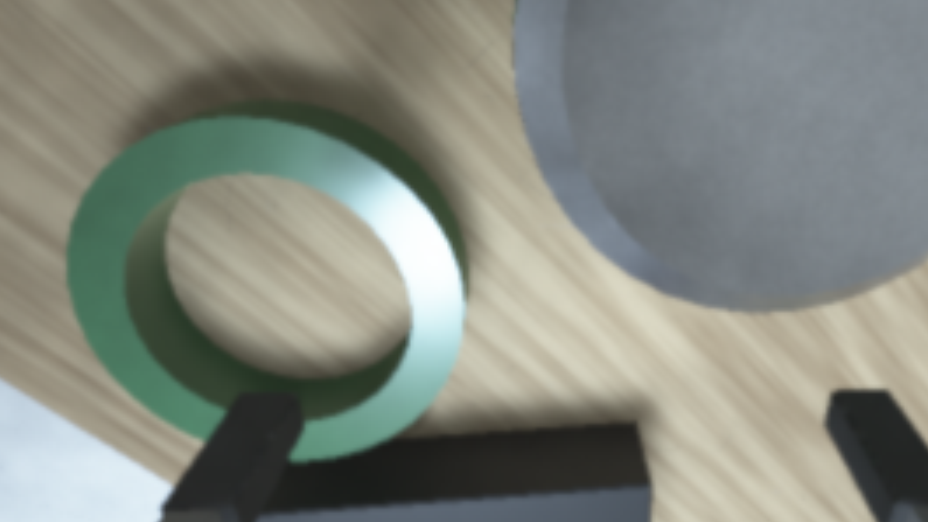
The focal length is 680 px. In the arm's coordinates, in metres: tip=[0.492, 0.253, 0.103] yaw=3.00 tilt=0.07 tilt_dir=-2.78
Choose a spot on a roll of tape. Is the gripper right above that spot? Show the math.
Roll of tape: at (180, 352)
Going straight down, the gripper lands at: (545, 224)
Error right in the image ≈ -0.110 m
Error up in the image ≈ -0.032 m
Image right, in the arm's axes = (cos(yaw), sin(yaw)) = (cos(3.00), sin(3.00)) = (-0.990, 0.141)
Image up, in the arm's axes = (-sin(yaw), cos(yaw)) = (-0.141, -0.990)
Move = error right × image right + error up × image up = -0.110 × (-0.990, 0.141) + (-0.032) × (-0.141, -0.990) = (0.113, 0.016) m
New position = tip + move = (0.492, 0.253) + (0.113, 0.016) = (0.605, 0.269) m
Distance to move = √(0.113² + 0.016²) = 0.114 m
Lined up (within 0.02 m)? 0.114 ≥ 0.02, so no
